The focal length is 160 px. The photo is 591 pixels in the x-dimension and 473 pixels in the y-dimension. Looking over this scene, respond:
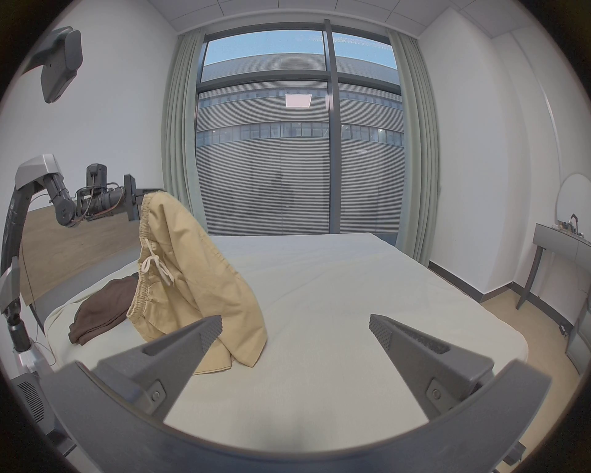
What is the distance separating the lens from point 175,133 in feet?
3.64

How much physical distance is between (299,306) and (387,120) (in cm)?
184.7

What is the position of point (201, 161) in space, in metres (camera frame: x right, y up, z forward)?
(-0.951, 0.766, 1.395)

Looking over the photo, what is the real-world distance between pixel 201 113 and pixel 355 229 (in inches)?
78.45

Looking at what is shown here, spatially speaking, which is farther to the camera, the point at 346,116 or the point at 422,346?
the point at 346,116

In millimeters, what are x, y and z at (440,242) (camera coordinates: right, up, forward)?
(1469, -54, 1271)

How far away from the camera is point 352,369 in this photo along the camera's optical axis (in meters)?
0.30

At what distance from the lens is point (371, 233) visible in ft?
4.65

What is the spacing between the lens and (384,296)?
21.65 inches

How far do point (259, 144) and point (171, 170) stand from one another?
0.86 metres

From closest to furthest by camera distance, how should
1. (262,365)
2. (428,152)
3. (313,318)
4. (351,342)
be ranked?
(262,365)
(351,342)
(313,318)
(428,152)

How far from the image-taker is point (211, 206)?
153.0cm

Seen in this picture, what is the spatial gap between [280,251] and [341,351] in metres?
0.76

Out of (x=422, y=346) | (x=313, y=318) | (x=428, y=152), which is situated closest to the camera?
(x=422, y=346)

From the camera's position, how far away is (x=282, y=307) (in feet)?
1.74

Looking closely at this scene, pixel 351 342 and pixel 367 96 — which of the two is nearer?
pixel 351 342

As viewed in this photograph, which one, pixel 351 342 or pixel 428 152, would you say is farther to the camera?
pixel 428 152

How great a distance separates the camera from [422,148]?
1154 millimetres

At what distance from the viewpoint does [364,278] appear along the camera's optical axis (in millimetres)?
685

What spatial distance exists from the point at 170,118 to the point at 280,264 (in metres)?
1.71

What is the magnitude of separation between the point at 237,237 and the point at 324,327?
3.848 feet

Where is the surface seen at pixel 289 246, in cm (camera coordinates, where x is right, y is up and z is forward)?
(-3.7, -6.3, 115.5)

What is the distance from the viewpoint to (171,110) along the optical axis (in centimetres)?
103.5
